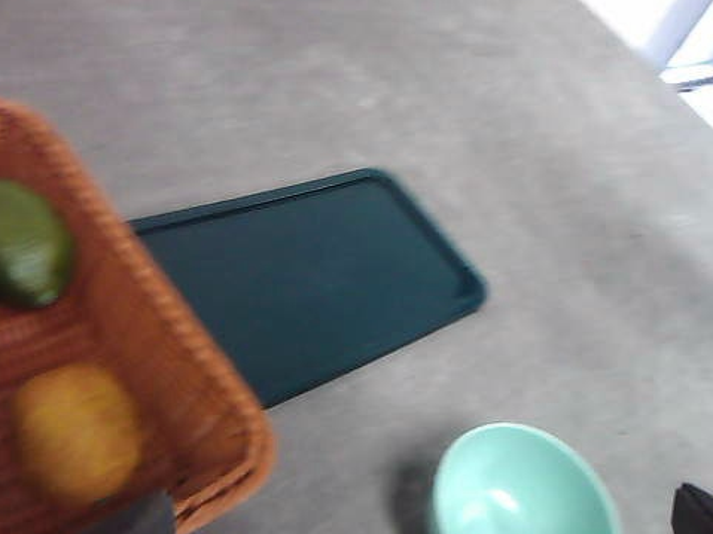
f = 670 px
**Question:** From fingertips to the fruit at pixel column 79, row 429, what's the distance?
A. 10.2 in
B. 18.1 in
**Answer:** A.

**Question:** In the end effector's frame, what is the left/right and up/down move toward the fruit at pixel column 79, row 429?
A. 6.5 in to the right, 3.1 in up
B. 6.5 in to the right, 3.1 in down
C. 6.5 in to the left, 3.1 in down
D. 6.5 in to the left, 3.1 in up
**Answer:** C.

